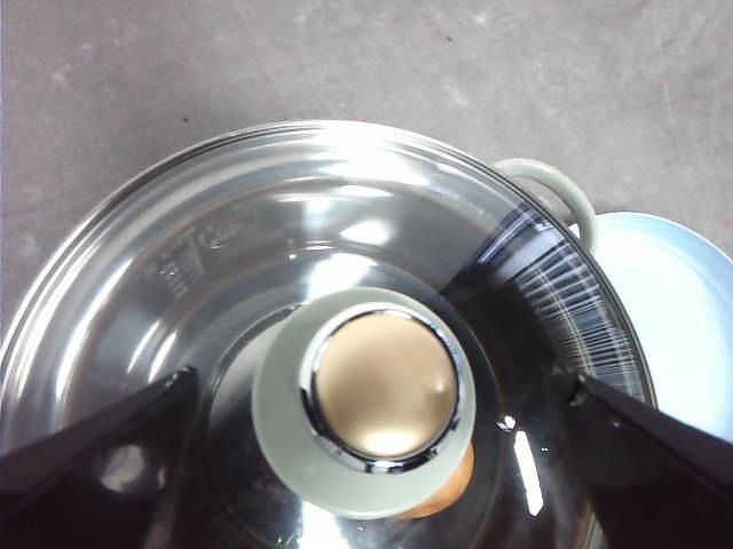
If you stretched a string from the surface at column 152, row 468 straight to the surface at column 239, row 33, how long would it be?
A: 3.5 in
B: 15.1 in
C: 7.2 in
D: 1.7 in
B

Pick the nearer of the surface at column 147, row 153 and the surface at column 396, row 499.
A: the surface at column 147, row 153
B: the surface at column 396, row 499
B

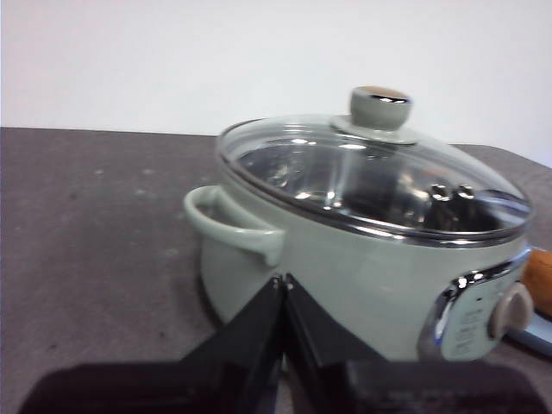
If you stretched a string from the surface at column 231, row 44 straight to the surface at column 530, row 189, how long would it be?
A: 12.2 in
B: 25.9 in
B

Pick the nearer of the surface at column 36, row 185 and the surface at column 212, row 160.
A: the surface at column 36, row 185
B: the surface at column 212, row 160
A

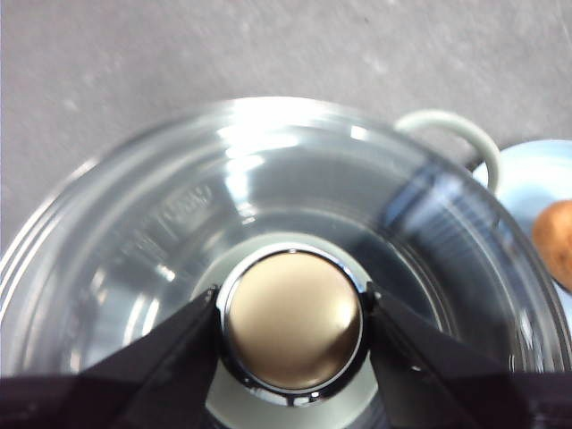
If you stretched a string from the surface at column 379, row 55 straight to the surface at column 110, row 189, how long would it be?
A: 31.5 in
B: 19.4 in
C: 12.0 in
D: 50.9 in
C

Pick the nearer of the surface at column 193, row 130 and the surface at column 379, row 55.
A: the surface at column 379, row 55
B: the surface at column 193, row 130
B

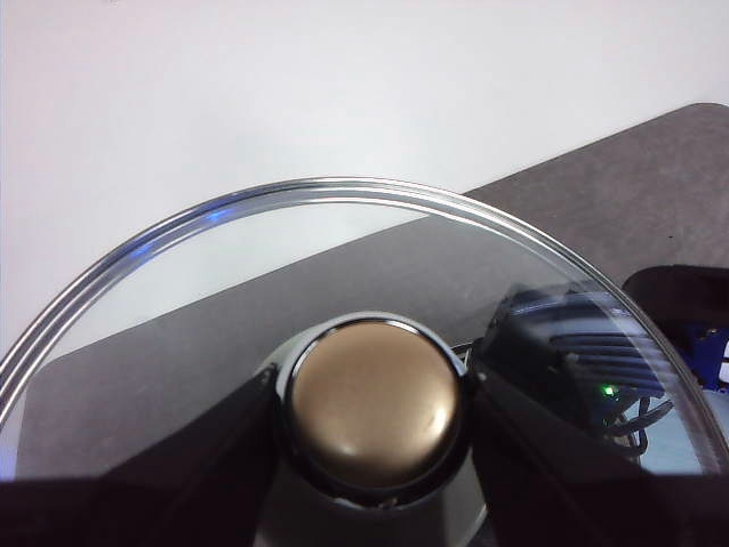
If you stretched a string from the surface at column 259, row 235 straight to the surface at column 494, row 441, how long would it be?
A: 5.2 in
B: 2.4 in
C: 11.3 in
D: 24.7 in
D

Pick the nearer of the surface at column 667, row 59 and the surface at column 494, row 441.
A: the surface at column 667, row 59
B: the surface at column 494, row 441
B

